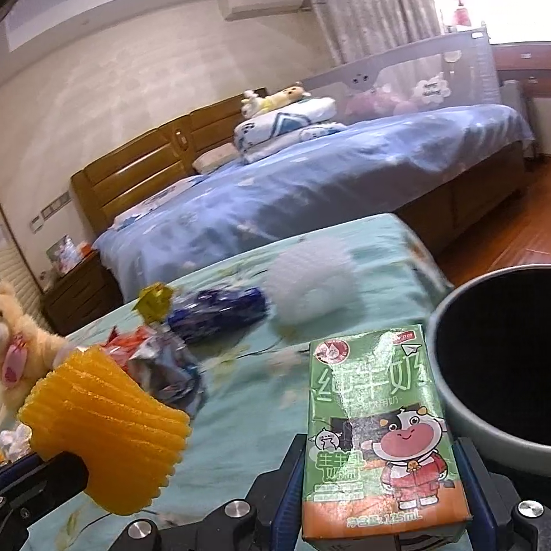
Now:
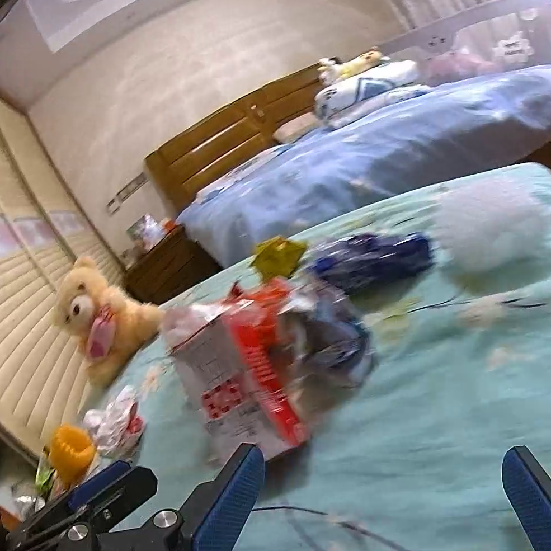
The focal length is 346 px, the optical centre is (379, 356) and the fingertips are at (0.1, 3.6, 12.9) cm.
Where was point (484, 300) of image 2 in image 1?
[287, 349]
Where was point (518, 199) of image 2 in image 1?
[331, 259]
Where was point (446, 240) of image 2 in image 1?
[271, 297]
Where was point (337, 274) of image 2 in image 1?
[187, 325]
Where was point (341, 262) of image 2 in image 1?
[191, 313]
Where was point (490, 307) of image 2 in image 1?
[290, 355]
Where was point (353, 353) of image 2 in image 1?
[188, 392]
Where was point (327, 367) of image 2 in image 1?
[167, 403]
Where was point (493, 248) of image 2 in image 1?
[304, 303]
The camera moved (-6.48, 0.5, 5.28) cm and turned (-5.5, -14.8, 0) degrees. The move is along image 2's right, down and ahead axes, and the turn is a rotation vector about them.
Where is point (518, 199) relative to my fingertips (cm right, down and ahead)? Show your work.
Match in image 1: (331, 259)
Lens distortion: too large to triangulate
Depth ≈ 20.2 cm
Right of the camera ≈ 9.3 cm
Down from the camera ≈ -10.6 cm
Offset = (right, down, depth) − fingertips = (9.3, -10.6, 20.2) − (0.1, 3.6, 12.9) = (9.2, -14.2, 7.3) cm
Would the fingertips close on that exact spot? no
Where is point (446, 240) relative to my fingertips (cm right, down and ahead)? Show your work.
Match in image 1: (271, 297)
Lens distortion: too large to triangulate
Depth ≈ 22.8 cm
Right of the camera ≈ 4.6 cm
Down from the camera ≈ -8.1 cm
Offset = (right, down, depth) − fingertips = (4.6, -8.1, 22.8) − (0.1, 3.6, 12.9) = (4.5, -11.7, 9.9) cm
Would the fingertips close on that exact spot? no
